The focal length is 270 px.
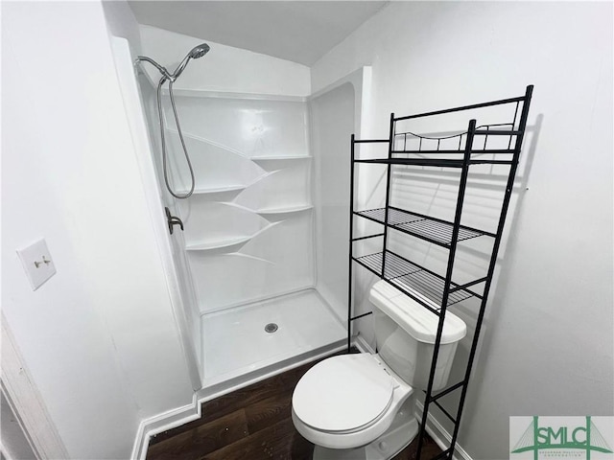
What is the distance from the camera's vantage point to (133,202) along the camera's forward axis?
1056mm

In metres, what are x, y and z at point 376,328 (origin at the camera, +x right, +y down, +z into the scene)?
(0.33, 0.46, 1.25)

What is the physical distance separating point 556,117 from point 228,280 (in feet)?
7.18

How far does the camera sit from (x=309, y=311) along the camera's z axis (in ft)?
7.41

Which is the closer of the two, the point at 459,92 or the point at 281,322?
the point at 459,92

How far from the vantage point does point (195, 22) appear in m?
1.49

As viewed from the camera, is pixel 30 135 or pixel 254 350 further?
pixel 254 350

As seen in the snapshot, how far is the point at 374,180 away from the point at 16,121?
4.58 feet

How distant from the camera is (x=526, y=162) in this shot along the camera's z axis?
2.66ft

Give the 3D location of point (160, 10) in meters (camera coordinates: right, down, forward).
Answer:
(-0.75, -1.13, 1.37)

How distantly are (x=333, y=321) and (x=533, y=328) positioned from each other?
1.42 m

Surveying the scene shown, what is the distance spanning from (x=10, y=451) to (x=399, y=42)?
183cm

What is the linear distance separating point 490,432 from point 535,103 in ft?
4.00

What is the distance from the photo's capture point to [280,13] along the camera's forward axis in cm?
135

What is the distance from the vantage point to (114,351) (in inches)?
45.9

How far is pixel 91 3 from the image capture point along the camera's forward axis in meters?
0.85

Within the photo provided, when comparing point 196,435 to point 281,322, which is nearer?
point 196,435

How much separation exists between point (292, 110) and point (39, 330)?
6.31ft

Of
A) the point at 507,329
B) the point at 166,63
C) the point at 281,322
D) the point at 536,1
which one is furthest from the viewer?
the point at 281,322

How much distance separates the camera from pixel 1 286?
2.00 feet

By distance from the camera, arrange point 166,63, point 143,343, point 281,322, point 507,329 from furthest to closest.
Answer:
point 281,322, point 166,63, point 143,343, point 507,329

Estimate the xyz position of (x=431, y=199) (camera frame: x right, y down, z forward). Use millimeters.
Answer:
(534, -130, 1148)

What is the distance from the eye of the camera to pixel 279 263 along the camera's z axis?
2.43 meters
